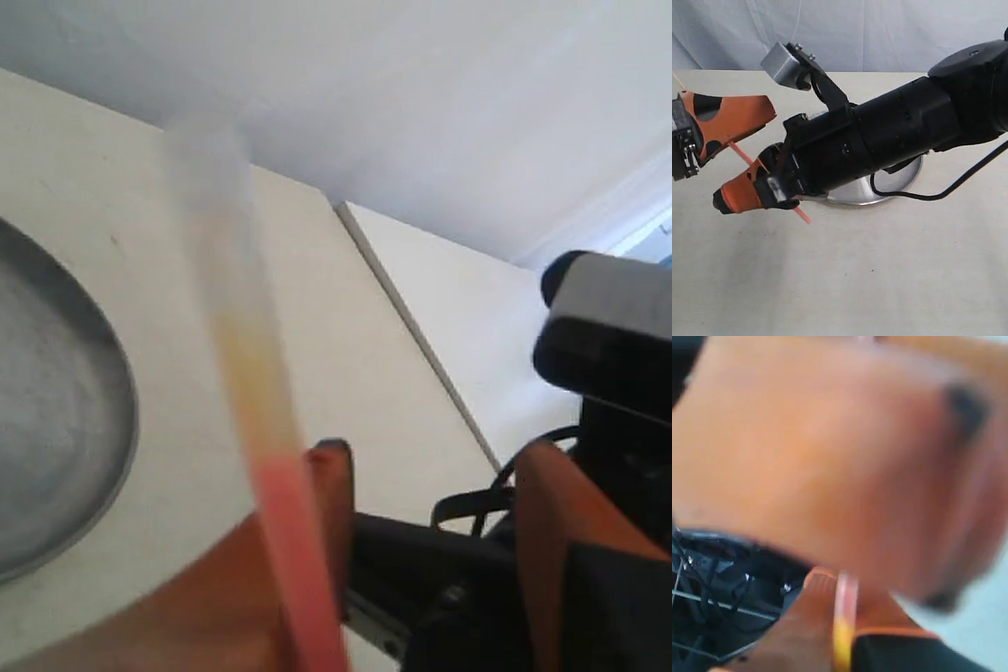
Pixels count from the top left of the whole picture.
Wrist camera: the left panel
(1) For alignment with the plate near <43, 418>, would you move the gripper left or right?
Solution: left
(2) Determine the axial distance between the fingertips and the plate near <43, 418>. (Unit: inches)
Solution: 9.7
